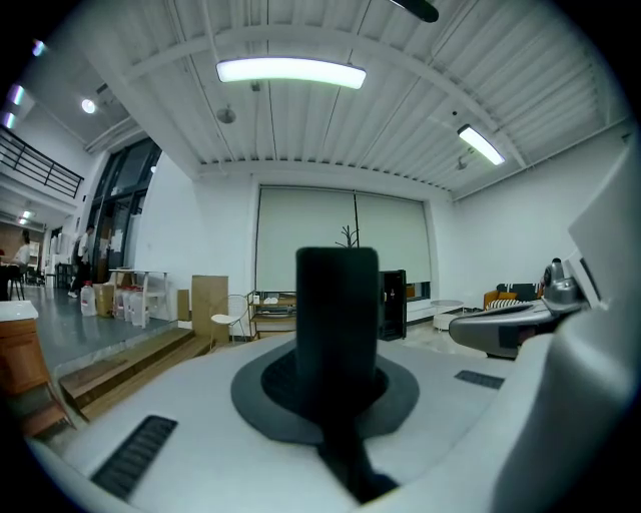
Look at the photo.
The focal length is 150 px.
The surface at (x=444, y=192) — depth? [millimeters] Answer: about 3022 mm
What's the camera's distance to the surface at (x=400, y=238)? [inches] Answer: about 114.2 in
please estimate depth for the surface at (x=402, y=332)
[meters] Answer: about 2.054 m
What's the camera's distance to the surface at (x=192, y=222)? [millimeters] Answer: about 2074 mm
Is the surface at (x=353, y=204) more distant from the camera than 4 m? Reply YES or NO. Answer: NO
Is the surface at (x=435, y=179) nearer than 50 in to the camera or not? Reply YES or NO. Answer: NO
